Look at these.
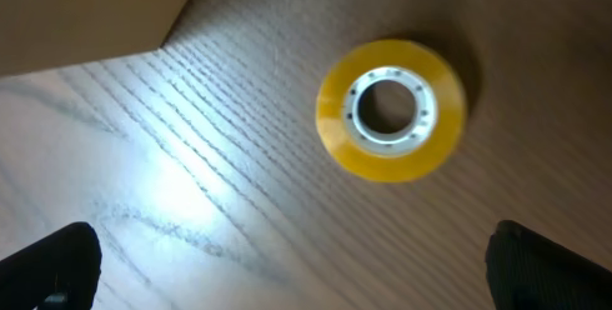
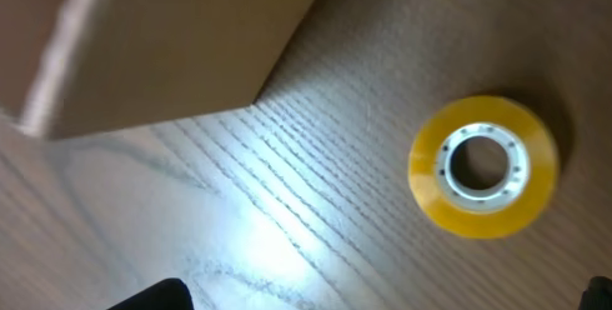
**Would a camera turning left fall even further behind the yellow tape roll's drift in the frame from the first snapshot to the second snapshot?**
yes

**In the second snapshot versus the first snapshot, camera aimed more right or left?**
left

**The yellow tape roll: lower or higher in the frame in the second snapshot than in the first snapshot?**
lower

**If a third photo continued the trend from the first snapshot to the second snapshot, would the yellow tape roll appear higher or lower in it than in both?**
lower

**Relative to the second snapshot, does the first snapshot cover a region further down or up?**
down

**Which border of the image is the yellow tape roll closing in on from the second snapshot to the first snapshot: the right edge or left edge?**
left edge

